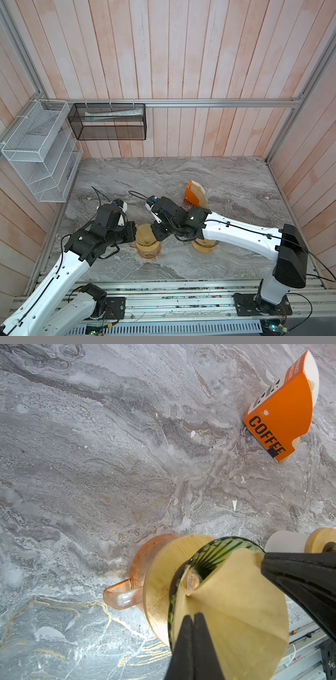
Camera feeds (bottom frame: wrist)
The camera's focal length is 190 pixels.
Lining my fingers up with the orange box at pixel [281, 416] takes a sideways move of 15.5 cm to the right.
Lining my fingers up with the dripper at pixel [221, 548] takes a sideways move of 2.2 cm to the right.
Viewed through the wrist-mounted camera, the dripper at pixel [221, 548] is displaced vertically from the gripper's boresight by 0.7 cm up.
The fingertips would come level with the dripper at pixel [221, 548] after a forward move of 5.0 cm.
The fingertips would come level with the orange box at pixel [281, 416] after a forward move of 29.2 cm.
